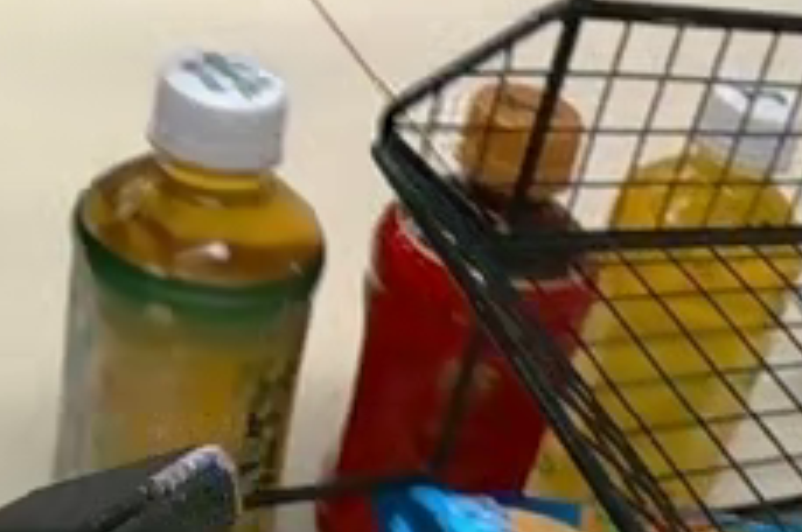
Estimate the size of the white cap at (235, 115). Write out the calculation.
Actual span: about 2.8 cm
Opposite edges: (155, 104), (283, 123)
Span in pixels = sqrt((283 - 155)^2 + (123 - 104)^2) = 129 px
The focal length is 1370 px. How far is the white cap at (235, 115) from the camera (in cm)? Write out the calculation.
Depth = focal length * actual span / span in pixels = 1370 * 2.8 / 129 = 29.7 cm
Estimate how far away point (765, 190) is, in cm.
38.4
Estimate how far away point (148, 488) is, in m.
0.086
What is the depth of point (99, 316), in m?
0.317
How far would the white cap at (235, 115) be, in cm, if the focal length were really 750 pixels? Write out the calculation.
Depth = focal length * actual span / span in pixels = 750 * 2.8 / 129 = 16.3 cm
